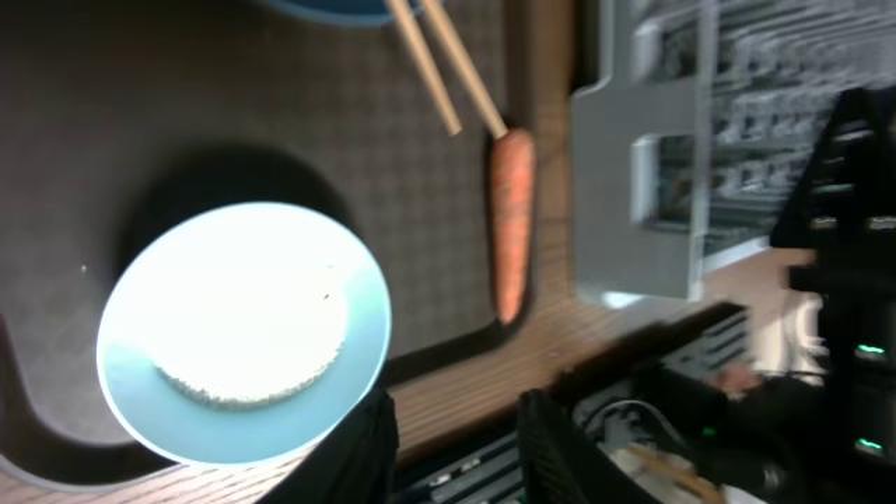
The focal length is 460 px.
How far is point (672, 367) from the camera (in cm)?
43.6
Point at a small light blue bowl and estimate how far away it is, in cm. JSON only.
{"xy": [198, 434], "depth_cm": 20.3}
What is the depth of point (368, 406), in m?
0.082
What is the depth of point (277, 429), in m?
0.223
